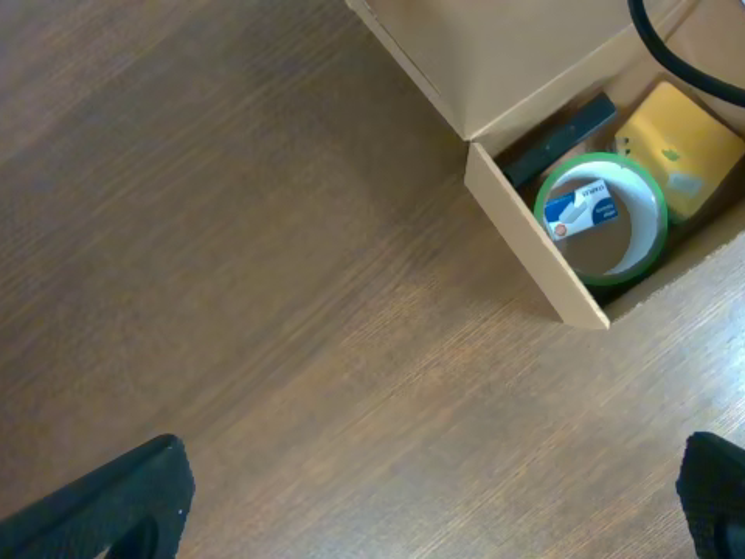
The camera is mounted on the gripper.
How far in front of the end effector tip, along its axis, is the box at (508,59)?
Roughly 252mm.
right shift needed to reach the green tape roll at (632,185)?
Yes
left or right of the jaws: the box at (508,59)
Right, as far as I can tell.
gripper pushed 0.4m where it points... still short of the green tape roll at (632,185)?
No
